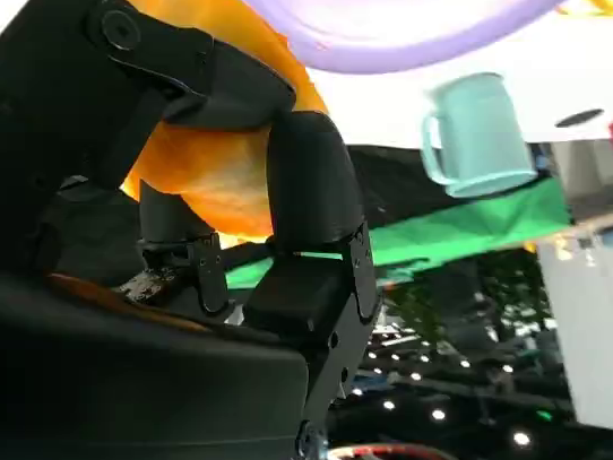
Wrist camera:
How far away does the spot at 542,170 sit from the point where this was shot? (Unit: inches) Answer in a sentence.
From the look of it, the spot at 542,170 is 42.3 in from the camera.
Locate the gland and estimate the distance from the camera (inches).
The camera can't see the gland from here.
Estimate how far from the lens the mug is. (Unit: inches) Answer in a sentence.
In camera coordinates, the mug has a depth of 15.3 in.
